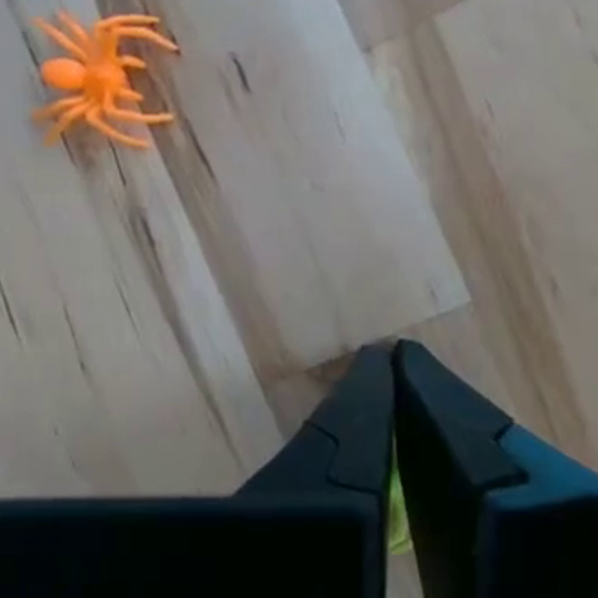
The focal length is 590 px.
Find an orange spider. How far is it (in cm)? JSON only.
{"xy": [98, 76], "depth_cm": 9.2}
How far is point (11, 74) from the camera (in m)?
0.095
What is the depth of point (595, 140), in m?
0.082
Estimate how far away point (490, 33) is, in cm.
8.3
